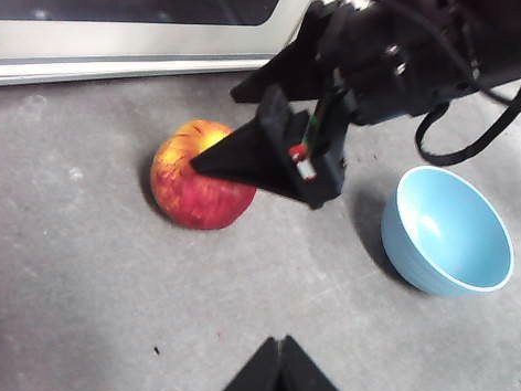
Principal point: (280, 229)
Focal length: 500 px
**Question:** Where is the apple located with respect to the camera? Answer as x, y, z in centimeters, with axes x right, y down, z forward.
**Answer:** (-5.4, -1.8, 33.4)

